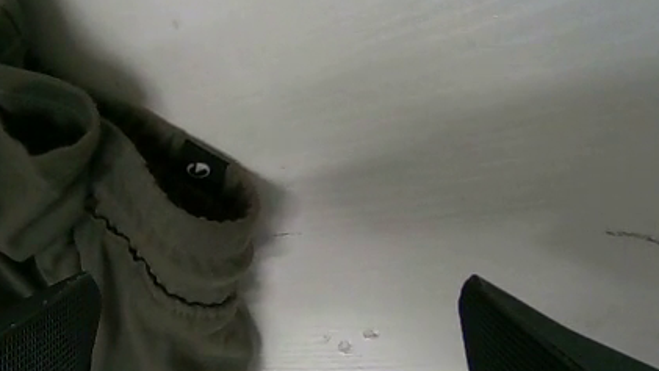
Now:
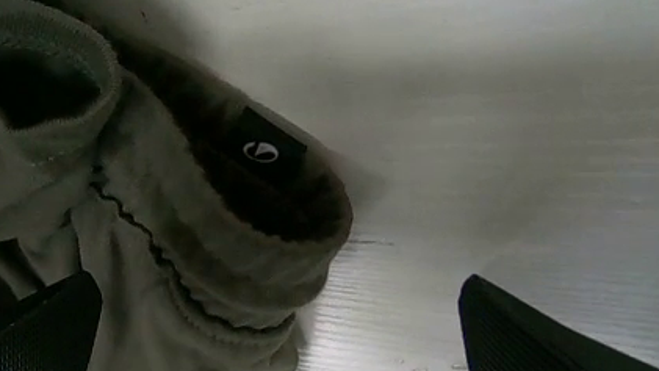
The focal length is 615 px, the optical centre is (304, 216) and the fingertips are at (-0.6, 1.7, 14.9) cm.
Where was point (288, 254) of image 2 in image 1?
[213, 234]
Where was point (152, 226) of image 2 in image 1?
[129, 232]
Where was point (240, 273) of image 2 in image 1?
[184, 254]
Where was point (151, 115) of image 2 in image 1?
[121, 145]
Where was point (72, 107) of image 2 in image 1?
[69, 142]
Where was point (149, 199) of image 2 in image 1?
[125, 210]
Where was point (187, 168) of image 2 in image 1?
[144, 178]
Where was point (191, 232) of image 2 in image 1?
[153, 229]
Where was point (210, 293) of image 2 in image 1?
[166, 274]
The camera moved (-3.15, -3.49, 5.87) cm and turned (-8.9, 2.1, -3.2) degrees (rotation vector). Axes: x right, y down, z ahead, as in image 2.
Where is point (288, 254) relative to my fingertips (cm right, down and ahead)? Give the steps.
Match in image 1: (213, 234)
Lens distortion: small
Without the rotation = (213, 234) rotated by (8.9, -2.1, 3.2) degrees = (191, 132)
Shift in y = 132 - 254 = -122 px
Pixels from centre = 132 - 216 = -84 px
Depth = (focal length * move down - pixels from centre * move ahead) / shift = (615 * (-3.49) - (-84) * 5.87) / (-122) = (-2146.35 - (-493.08)) / (-122) = -1653.27 / (-122) = 13.6 cm
Right of the camera = (x - centre x) * depth / focal length = (288 - 304) * 13.6 / 615 = -0.4 cm
Down from the camera = (y - centre y) * depth / focal length = (254 - 216) * 13.6 / 615 = 0.8 cm
Offset = (right, down, depth) - fingertips = (-0.4, 0.8, 13.6) - (-0.6, 1.7, 14.9) = (0.2, -0.9, -1.3) cm
Would closing now pinch that exact spot? maybe
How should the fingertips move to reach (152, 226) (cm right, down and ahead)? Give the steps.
Match in image 1: (129, 232)
Lens distortion: small
Without the rotation = (129, 232) rotated by (8.9, -2.1, 3.2) degrees = (105, 125)
Shift in y = 125 - 226 = -101 px
Pixels from centre = 125 - 216 = -91 px
Depth = (focal length * move down - pixels from centre * move ahead) / shift = (615 * (-3.49) - (-91) * 5.87) / (-101) = (-2146.35 - (-534.17)) / (-101) = -1612.18 / (-101) = 16.0 cm
Right of the camera = (x - centre x) * depth / focal length = (152 - 304) * 16.0 / 615 = -4.0 cm
Down from the camera = (y - centre y) * depth / focal length = (226 - 216) * 16.0 / 615 = 0.3 cm
Offset = (right, down, depth) - fingertips = (-4.0, 0.3, 16.0) - (-0.6, 1.7, 14.9) = (-3.4, -1.4, 1.1) cm
Would closing now pinch that exact spot? no
